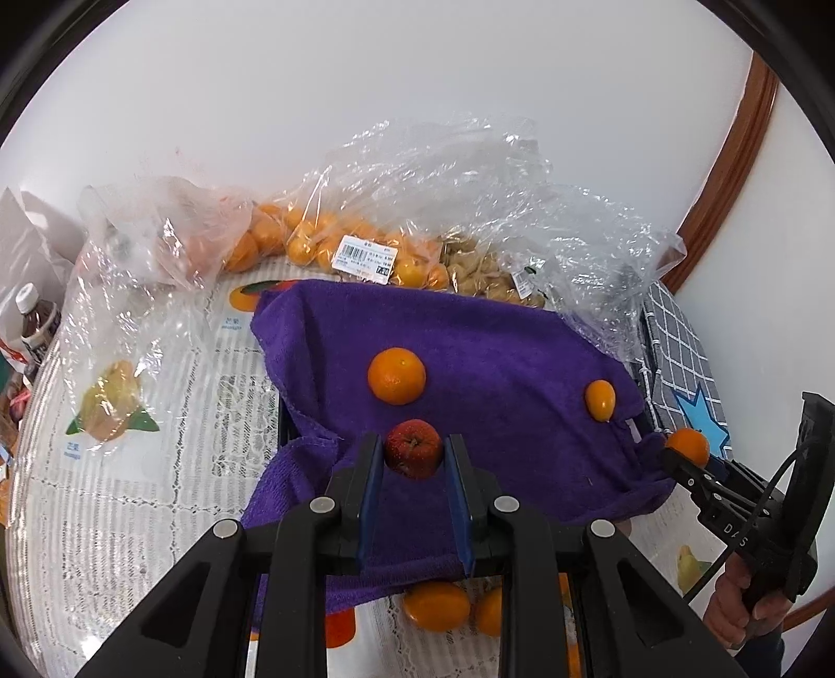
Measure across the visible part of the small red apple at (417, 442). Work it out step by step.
Real size ≈ 2.3 cm
Edge pixels: (401, 473), (427, 423)
Size in pixels = √((427 - 401)² + (473 - 423)²) = 56 px
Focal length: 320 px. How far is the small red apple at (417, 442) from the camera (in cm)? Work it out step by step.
Distance from the camera = focal length · real size / size in pixels = 320 · 2.3 / 56 = 13.1 cm
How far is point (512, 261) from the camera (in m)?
0.319
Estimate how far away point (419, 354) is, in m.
0.263
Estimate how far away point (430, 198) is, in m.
0.316
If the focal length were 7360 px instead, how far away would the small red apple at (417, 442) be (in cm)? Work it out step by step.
Distance from the camera = focal length · real size / size in pixels = 7360 · 2.3 / 56 = 302.3 cm
